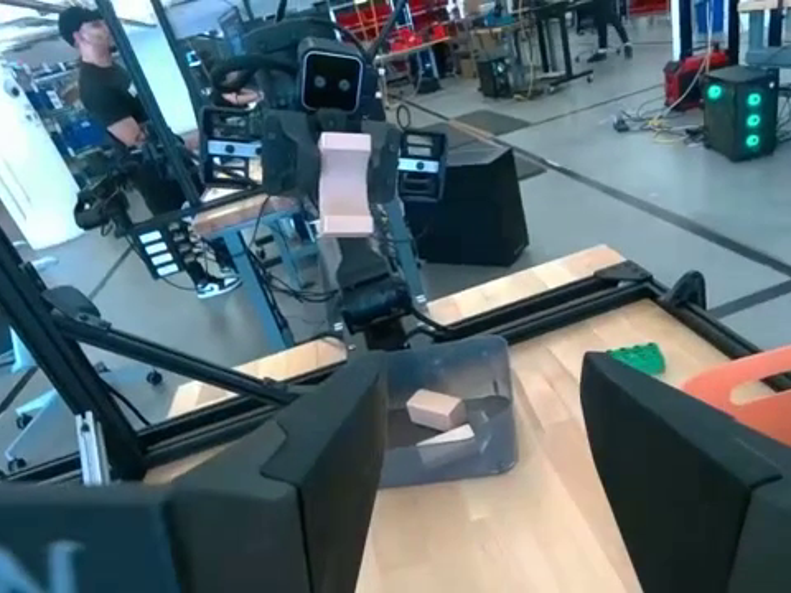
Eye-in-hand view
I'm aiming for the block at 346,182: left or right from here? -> Left.
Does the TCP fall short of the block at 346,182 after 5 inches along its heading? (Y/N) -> Y.
